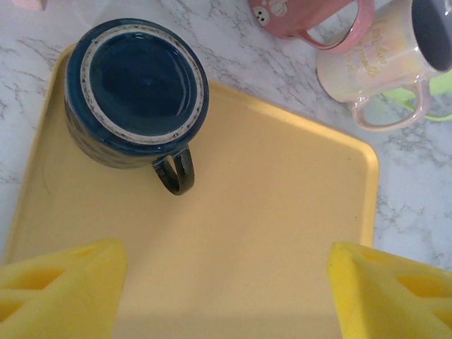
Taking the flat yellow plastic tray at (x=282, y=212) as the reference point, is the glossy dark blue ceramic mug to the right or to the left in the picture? Left.
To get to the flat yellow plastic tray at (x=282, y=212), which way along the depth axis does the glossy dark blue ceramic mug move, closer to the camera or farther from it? Farther.
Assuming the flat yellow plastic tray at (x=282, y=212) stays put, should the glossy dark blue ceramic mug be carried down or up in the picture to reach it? Down.
